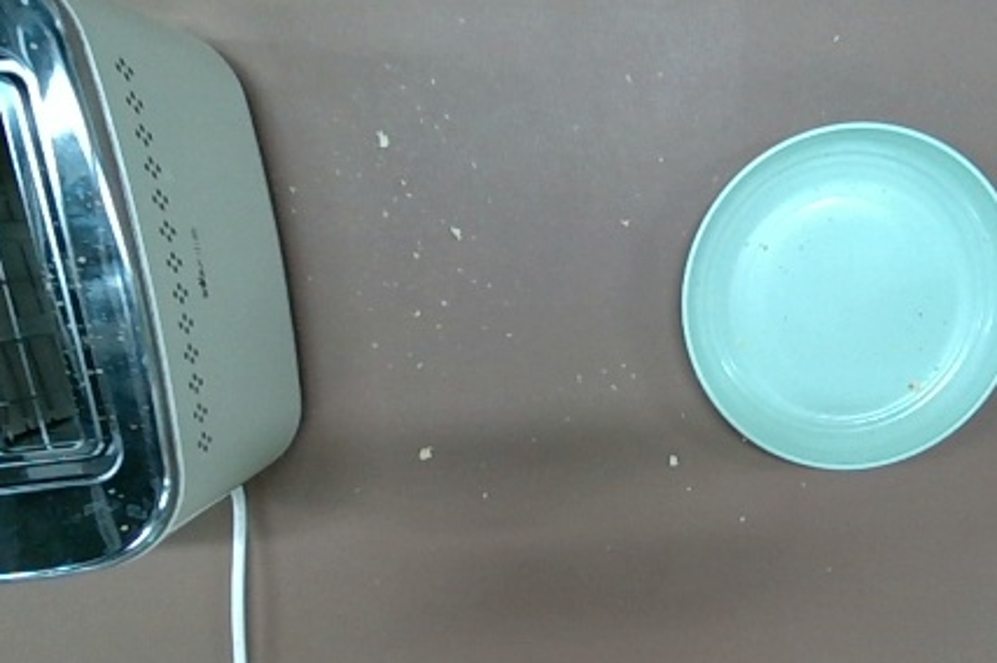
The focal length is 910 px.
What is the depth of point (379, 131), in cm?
51.1
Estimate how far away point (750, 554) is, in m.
0.57
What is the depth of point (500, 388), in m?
0.55
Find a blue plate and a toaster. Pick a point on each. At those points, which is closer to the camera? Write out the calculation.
Blue plate: at (855, 267), depth: about 53.0 cm
Toaster: at (89, 367), depth: about 35.5 cm
Depths: 35.5 < 53.0
Closer to the camera: toaster
